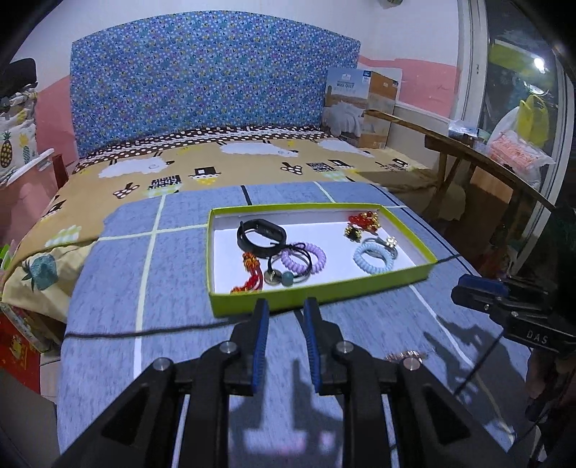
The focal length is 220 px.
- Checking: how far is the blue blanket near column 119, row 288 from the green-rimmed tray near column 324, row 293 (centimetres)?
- The real-world distance between the blue blanket near column 119, row 288 and the green-rimmed tray near column 324, row 293 is approximately 22.8 cm.
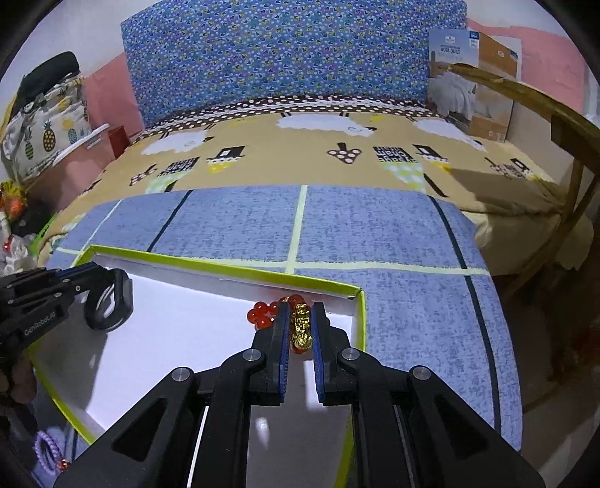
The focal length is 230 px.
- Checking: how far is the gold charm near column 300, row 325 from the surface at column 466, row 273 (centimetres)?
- The real-world distance between the gold charm near column 300, row 325 and the surface at column 466, row 273 is approximately 15.6 cm.
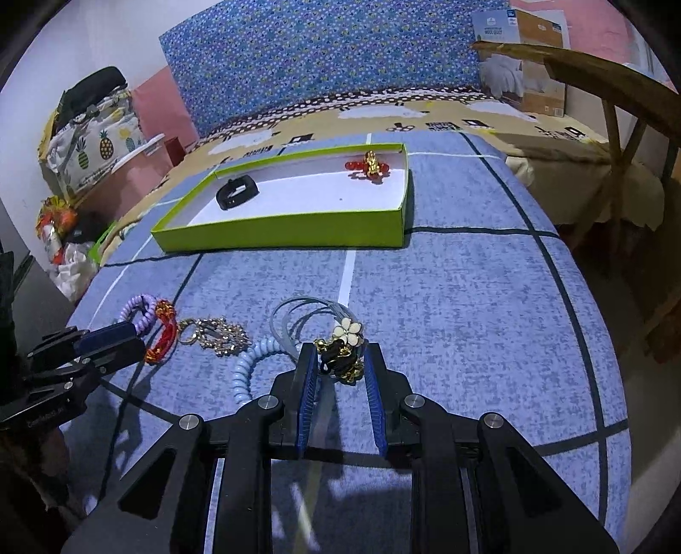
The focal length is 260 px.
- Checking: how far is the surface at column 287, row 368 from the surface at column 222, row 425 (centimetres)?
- The real-world distance between the surface at column 287, row 368 and the surface at column 222, row 425 is approximately 7.4 cm.
